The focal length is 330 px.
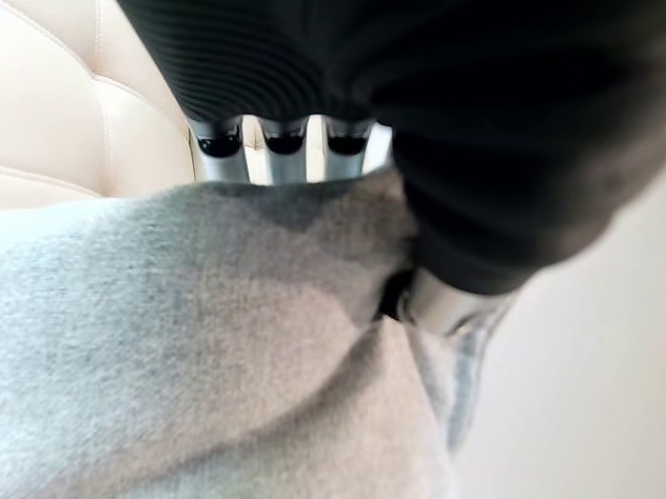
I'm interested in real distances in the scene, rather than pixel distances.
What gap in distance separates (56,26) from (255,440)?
55.0cm

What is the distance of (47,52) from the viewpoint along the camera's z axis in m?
0.402

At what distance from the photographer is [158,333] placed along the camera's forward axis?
0.090 metres

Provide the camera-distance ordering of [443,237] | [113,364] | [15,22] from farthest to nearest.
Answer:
[15,22] → [113,364] → [443,237]

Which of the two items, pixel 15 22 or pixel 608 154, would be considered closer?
pixel 608 154

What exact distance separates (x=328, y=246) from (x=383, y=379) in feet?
0.141

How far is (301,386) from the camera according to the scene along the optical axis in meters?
0.091

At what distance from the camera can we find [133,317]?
90 mm

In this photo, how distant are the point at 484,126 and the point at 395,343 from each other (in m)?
0.070

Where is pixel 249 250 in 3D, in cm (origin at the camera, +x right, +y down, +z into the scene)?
(-2.4, 0.0, 9.7)

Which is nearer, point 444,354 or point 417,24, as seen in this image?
point 417,24

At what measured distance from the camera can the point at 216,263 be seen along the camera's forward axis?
9.5 cm

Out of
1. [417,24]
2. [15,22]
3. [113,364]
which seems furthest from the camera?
[15,22]

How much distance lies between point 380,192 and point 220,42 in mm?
51

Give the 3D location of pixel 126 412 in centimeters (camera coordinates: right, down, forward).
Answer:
(-5.3, 4.2, 8.4)

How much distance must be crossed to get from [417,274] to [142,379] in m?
0.079

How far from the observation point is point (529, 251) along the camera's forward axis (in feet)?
0.202

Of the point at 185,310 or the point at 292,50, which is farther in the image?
the point at 185,310

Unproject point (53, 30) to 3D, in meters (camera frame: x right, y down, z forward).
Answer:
(-0.331, -0.259, 0.409)

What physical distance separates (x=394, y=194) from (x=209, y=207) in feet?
0.178

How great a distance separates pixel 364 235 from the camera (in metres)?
0.096

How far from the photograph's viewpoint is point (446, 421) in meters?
0.100

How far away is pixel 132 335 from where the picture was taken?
0.089 m
